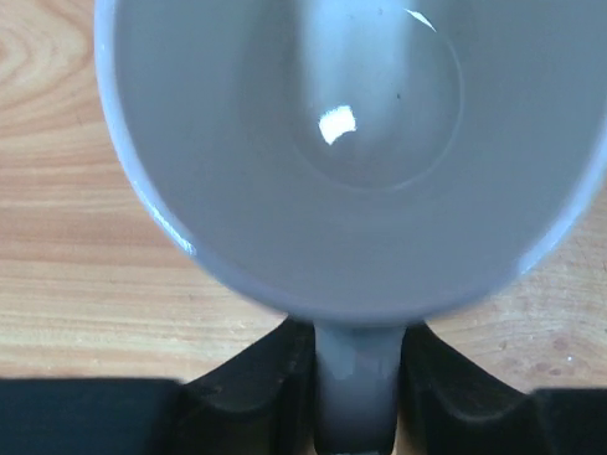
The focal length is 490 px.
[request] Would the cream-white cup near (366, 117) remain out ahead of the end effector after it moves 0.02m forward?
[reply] yes
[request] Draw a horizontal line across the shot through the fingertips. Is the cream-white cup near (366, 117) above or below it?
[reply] above
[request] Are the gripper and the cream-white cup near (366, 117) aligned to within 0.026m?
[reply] no
